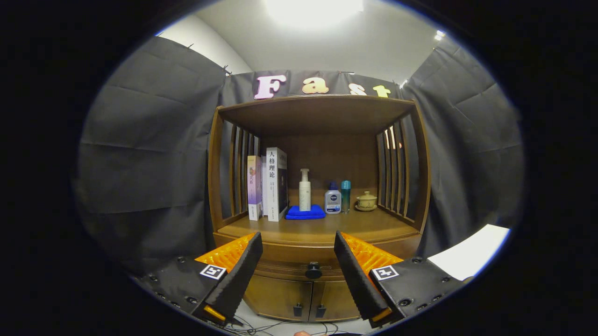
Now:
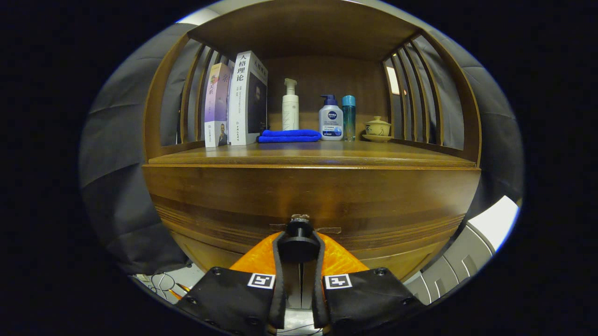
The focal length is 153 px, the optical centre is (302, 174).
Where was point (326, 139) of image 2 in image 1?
[329, 213]
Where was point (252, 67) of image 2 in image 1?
[278, 163]
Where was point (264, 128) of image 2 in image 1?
[286, 203]
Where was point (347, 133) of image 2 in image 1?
[344, 207]
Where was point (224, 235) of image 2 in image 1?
[274, 274]
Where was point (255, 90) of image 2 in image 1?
[281, 179]
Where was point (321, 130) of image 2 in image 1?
[326, 208]
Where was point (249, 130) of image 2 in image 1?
[280, 211]
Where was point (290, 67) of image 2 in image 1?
[304, 146]
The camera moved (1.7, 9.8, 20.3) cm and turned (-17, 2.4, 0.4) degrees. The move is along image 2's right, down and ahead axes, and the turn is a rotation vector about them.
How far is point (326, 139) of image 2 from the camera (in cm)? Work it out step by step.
In image 1: (329, 213)
Lens distortion: too large to triangulate
Depth ≈ 36.5 cm
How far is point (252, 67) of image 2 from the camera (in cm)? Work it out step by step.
In image 1: (278, 163)
Lens distortion: too large to triangulate
Depth ≈ 24.7 cm
